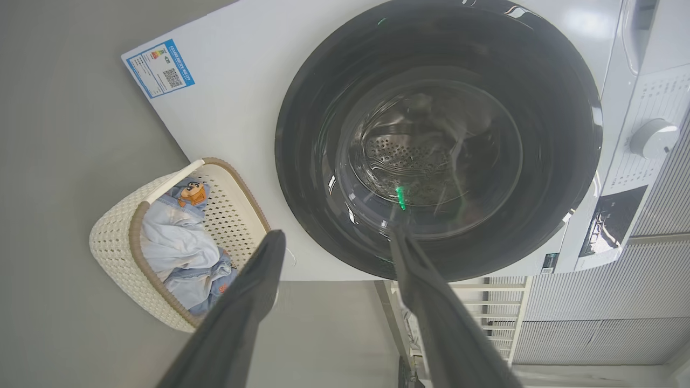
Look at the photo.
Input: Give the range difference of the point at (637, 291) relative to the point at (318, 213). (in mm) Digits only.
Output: 895
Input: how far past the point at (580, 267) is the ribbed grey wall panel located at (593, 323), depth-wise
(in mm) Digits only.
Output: 1060
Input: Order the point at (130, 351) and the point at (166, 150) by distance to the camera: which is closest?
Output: point at (130, 351)
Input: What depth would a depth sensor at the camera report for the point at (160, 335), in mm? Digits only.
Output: 432
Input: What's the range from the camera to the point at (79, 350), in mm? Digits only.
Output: 323
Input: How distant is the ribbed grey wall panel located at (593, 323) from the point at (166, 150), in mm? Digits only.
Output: 2347
